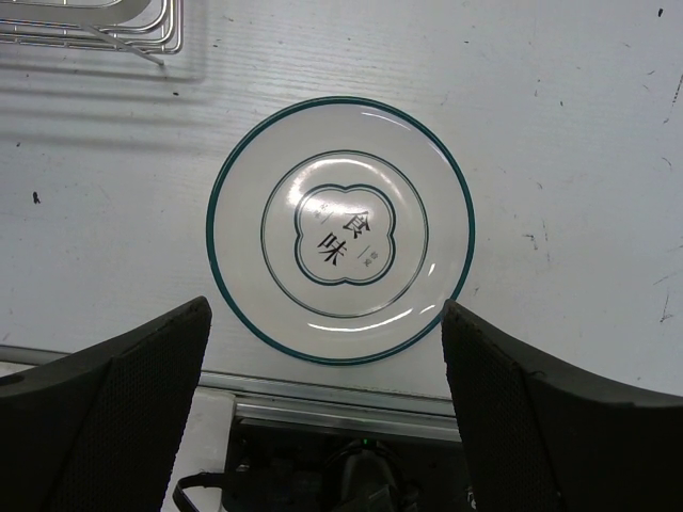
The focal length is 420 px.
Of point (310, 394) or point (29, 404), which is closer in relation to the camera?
point (29, 404)

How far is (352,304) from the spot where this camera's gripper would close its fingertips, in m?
0.15

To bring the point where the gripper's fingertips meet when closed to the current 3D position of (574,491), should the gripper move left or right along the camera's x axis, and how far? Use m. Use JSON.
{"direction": "right", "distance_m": 0.044}

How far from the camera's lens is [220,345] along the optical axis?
0.983 ft

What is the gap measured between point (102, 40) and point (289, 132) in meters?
0.14

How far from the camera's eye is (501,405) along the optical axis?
0.305ft

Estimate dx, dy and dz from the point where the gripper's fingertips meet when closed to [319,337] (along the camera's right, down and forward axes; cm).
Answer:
(-0.9, 3.6, 14.5)

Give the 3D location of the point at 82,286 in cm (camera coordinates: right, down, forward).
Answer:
(-18.2, 1.7, 29.1)

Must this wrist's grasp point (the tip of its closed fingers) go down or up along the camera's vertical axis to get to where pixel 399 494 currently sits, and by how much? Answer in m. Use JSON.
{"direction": "down", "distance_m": 0.106}

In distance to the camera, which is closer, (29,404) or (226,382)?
(29,404)

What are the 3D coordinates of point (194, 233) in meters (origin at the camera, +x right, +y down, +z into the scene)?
(-0.103, -0.021, 0.291)

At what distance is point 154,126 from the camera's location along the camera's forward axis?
0.932ft

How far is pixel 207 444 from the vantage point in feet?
0.98

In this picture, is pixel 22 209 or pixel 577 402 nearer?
pixel 577 402

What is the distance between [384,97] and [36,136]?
23.9 cm

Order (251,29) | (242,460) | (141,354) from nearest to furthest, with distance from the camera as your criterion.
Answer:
(141,354)
(251,29)
(242,460)

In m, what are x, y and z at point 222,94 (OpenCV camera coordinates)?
(-0.082, -0.115, 0.284)

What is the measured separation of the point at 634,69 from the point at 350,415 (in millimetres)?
322

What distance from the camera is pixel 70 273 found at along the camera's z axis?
29.0 centimetres

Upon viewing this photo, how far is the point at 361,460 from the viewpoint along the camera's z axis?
0.28 m

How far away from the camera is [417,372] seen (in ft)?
1.01

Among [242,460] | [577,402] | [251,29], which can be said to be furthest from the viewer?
[242,460]

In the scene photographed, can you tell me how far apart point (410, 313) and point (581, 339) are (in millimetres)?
133

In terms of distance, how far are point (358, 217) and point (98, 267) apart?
185mm

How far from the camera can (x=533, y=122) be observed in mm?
294

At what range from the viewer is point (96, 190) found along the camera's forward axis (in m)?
0.29

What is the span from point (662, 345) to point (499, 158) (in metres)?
0.19
